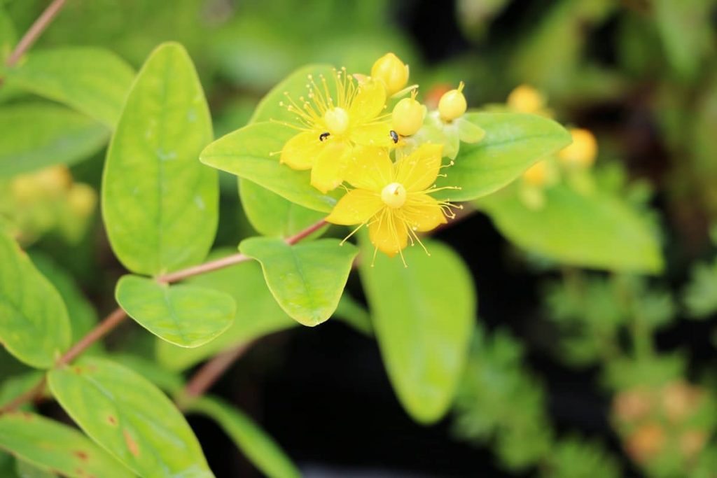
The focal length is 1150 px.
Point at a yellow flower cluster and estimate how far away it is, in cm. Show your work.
Location: (374, 150)
Edges: (334, 71), (420, 243)
Size in the image = sqrt((420 - 334)^2 + (243 - 71)^2) = 192 px
Real size: about 4.0 cm
Depth = focal length * real size / size in the image = 1150 * 4.0 / 192 = 24.0 cm
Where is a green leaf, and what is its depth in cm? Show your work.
Location: (162, 170)
Edges: (155, 273), (169, 43)
Size in the image = sqrt((169 - 155)^2 + (273 - 43)^2) = 230 px
Real size: about 5.1 cm
Depth = focal length * real size / size in the image = 1150 * 5.1 / 230 = 25.5 cm
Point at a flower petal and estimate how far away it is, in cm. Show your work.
Location: (356, 208)
Edges: (326, 219), (380, 198)
Size in the image = sqrt((380 - 326)^2 + (219 - 198)^2) = 58 px
Real size: about 1.2 cm
Depth = focal length * real size / size in the image = 1150 * 1.2 / 58 = 23.8 cm
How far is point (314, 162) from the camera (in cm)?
23.6
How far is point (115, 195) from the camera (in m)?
0.25
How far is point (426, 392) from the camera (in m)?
0.33
